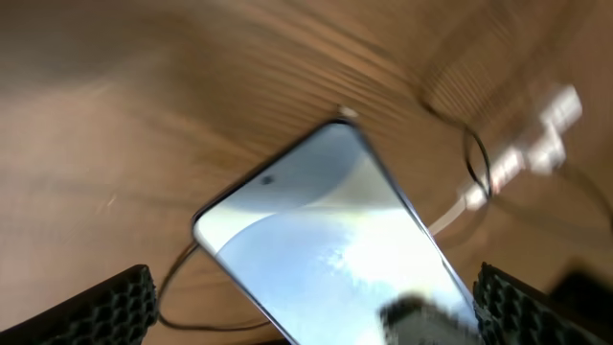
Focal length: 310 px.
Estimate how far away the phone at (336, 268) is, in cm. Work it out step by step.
Actual size: about 7.2 cm
Edges: (267, 316), (416, 213)
Size in the image = sqrt((416 - 267)^2 + (316 - 213)^2) = 181 px
Distance = focal length * actual size / size in the image = 310 * 7.2 / 181 = 12.3 cm
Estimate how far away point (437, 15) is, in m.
0.25
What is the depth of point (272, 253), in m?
0.12
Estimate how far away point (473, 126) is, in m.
0.39
